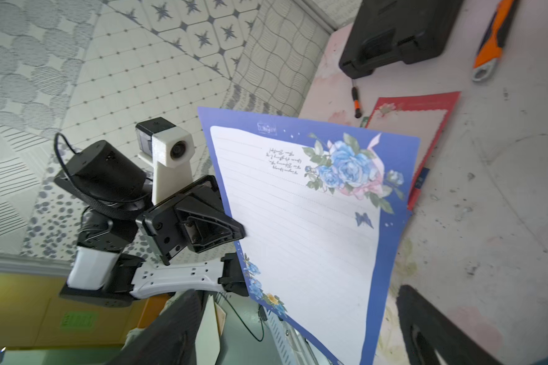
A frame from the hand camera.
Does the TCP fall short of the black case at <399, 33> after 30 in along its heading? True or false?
False.
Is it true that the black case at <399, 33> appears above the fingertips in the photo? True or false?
True.
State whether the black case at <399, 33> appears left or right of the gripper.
Right.
